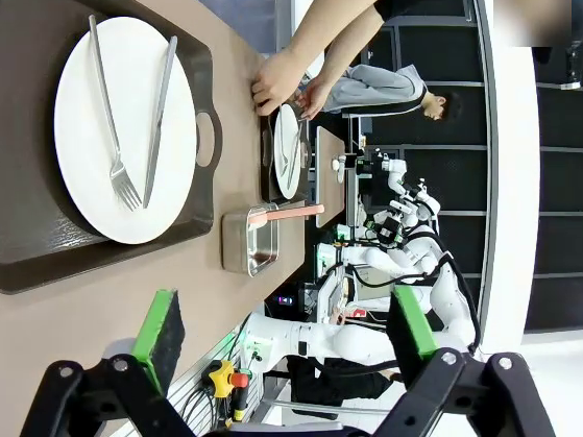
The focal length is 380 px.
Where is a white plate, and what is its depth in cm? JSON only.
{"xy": [283, 142], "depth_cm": 100.5}
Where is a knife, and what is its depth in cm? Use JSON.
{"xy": [154, 140], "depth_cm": 44.6}
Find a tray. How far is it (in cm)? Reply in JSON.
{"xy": [34, 241], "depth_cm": 28.9}
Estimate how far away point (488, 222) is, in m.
4.148
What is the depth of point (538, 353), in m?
3.509
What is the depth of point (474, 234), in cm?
431.8
